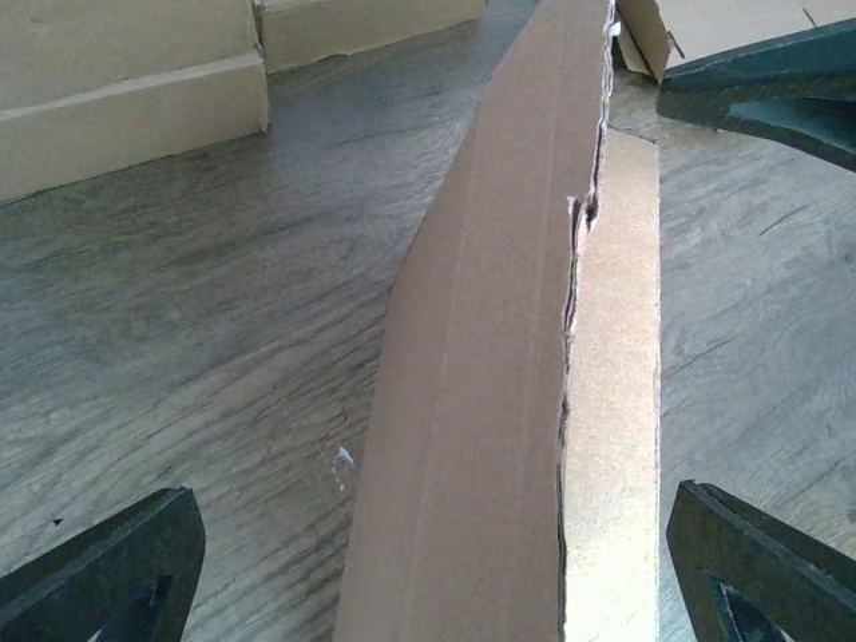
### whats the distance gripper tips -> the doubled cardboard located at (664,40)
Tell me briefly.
My estimate: 16.3 in.

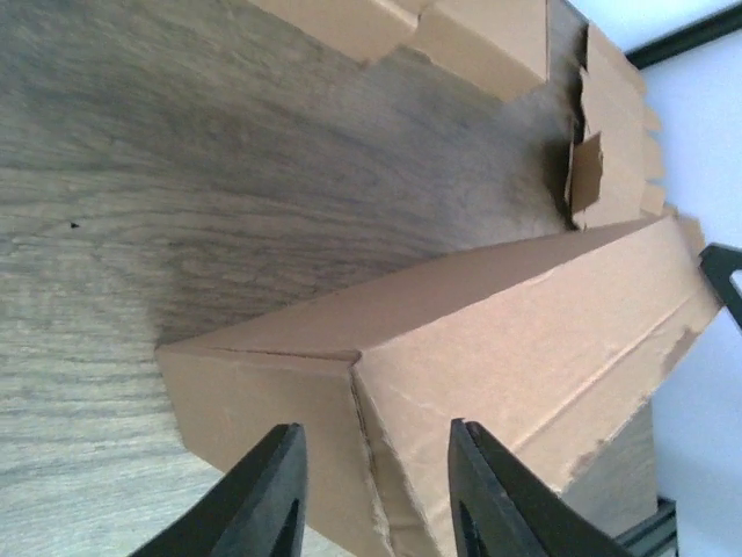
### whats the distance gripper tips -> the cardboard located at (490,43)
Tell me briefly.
My estimate: 16.0 in.

